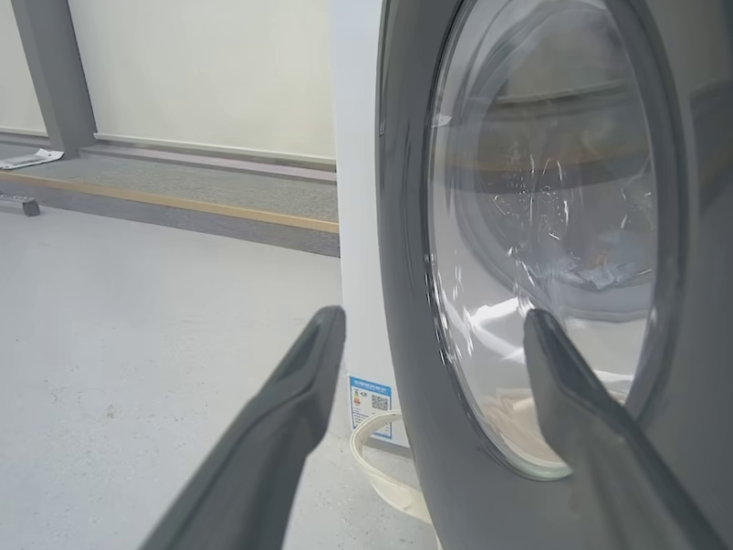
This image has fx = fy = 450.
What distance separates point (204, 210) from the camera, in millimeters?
About 1657 millimeters
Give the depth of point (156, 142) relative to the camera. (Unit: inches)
About 75.5 inches
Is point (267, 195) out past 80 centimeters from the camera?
Yep
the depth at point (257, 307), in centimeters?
About 120.8 centimeters
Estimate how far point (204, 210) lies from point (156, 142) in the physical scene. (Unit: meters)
About 0.482 meters
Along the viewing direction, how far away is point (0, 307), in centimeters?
About 127.1 centimeters
